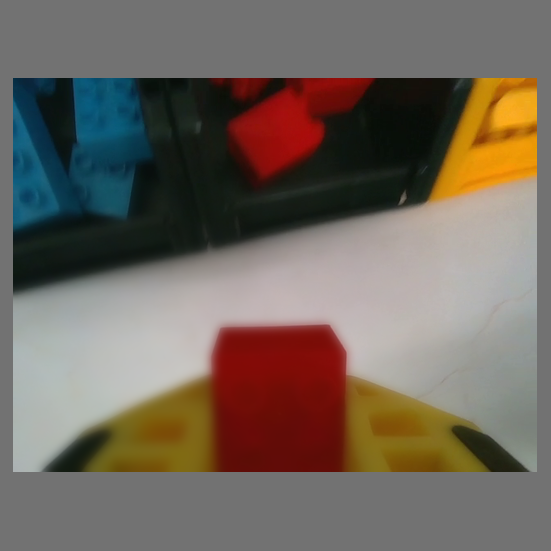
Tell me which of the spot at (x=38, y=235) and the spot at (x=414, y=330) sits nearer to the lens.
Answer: spot at (x=38, y=235)
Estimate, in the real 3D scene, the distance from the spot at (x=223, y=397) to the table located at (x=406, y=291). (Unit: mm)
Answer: 165
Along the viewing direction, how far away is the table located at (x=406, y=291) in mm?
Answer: 206
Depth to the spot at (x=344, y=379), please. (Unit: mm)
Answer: 74
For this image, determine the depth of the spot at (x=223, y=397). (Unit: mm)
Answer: 72
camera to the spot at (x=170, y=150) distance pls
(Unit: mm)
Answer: 117
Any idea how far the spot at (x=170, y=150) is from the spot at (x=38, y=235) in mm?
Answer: 77
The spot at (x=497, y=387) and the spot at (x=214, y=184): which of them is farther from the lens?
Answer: spot at (x=497, y=387)
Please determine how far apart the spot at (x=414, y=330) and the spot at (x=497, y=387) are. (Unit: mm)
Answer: 71
